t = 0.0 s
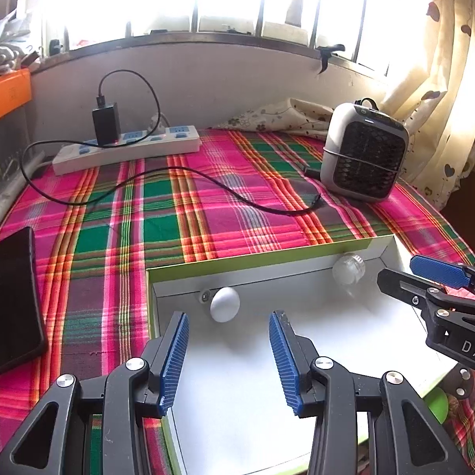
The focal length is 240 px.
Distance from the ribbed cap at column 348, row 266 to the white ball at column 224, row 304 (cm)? roughly 10.9 cm
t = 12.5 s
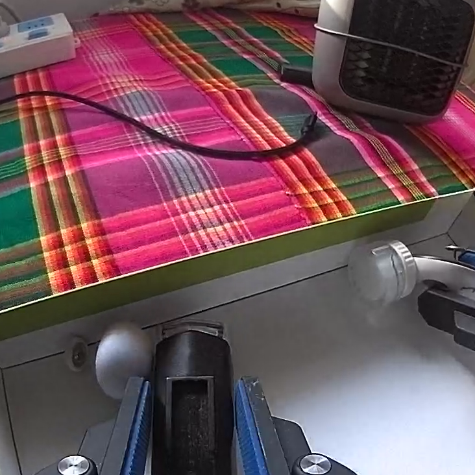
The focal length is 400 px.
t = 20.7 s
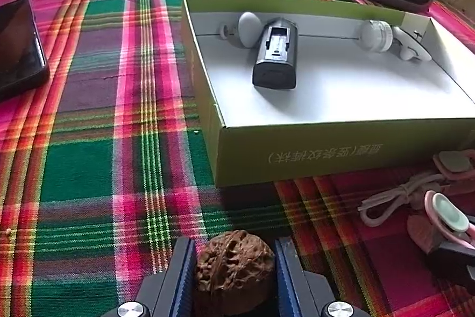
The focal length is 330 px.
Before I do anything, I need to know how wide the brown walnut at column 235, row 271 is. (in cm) About 2.8 cm.
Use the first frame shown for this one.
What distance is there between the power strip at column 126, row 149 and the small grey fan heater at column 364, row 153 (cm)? Roughly 34.2 cm.
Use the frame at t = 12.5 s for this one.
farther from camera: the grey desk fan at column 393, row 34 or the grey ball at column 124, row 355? The grey desk fan is more distant.
